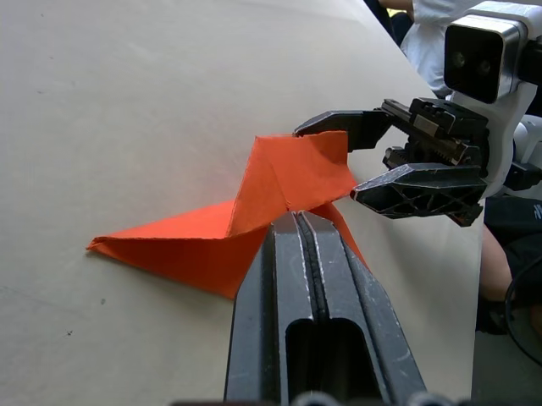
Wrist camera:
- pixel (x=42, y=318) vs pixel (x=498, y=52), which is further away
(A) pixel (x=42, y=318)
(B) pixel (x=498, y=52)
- (B) pixel (x=498, y=52)
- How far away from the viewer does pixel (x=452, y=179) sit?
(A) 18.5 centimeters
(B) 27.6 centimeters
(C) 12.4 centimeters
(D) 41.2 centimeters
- (A) 18.5 centimeters
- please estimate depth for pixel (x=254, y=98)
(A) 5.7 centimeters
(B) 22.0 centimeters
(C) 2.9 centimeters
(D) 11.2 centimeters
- (B) 22.0 centimeters
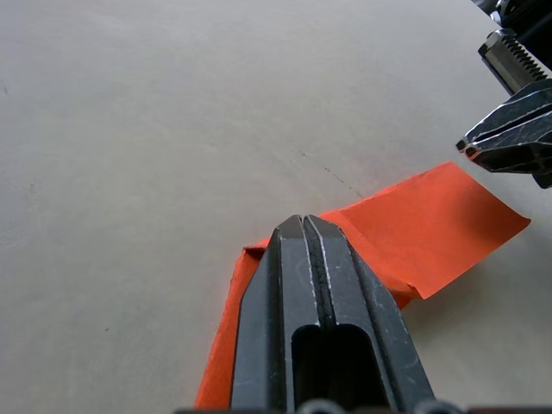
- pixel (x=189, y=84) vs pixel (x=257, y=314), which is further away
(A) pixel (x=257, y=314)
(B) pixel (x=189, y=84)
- (B) pixel (x=189, y=84)
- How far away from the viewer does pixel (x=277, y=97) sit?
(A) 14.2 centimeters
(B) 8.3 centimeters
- (A) 14.2 centimeters
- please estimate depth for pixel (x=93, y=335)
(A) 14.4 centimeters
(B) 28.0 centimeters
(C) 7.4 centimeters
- (C) 7.4 centimeters
